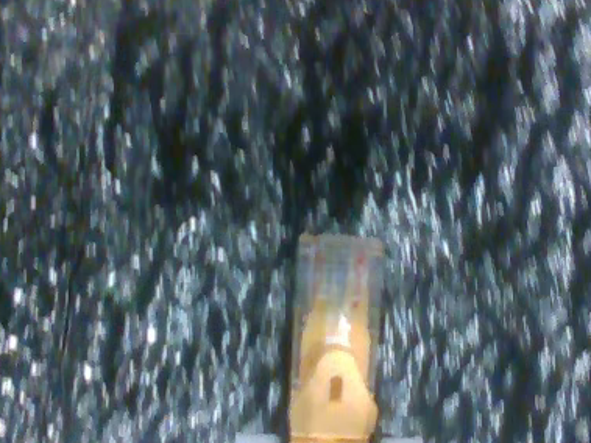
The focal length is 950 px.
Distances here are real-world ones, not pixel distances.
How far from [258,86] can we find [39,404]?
0.095m

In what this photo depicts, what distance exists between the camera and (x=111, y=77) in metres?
0.201

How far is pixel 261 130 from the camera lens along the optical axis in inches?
8.26

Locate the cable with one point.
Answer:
(334, 400)

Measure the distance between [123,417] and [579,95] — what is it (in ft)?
0.438

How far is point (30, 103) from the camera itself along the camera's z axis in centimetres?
20.2

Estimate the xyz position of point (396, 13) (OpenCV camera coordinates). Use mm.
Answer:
(22, -44, 204)

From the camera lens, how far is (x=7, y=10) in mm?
194

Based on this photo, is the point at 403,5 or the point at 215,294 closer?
the point at 403,5

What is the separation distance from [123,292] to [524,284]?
9.7 cm

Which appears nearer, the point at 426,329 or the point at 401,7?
the point at 401,7

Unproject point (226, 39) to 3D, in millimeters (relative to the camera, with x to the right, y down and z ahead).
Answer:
(-14, -38, 201)

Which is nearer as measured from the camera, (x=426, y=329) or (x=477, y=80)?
(x=477, y=80)

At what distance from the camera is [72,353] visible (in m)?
0.227

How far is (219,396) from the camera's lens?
237 millimetres

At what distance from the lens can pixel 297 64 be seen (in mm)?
205

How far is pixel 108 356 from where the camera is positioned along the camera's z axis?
22.9cm

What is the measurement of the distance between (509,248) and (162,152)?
8.6 cm
